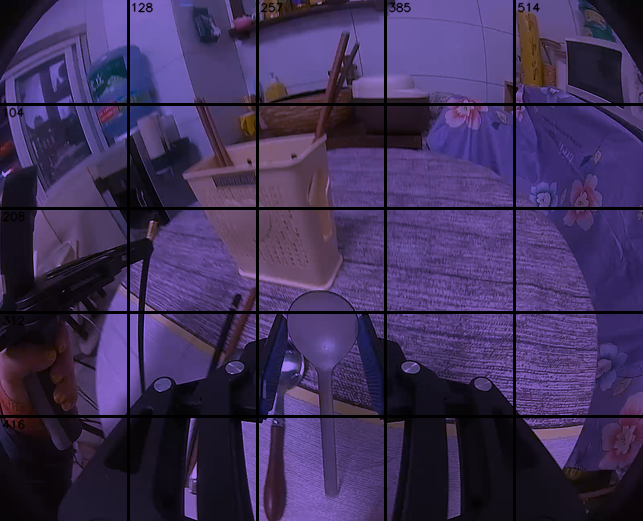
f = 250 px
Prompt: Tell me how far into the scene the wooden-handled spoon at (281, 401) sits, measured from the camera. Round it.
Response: approx. 0.19 m

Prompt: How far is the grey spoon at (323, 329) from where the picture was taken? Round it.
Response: approx. 0.12 m

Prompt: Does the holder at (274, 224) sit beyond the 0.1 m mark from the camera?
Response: yes

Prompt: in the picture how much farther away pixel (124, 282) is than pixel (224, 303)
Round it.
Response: approx. 0.08 m

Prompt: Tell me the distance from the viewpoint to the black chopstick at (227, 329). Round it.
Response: approx. 0.26 m

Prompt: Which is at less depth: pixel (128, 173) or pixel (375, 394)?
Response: pixel (375, 394)

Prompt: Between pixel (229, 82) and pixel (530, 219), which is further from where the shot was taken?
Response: pixel (229, 82)

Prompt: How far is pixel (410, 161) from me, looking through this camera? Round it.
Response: approx. 0.48 m

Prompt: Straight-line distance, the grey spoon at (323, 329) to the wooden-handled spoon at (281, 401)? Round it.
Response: approx. 0.12 m

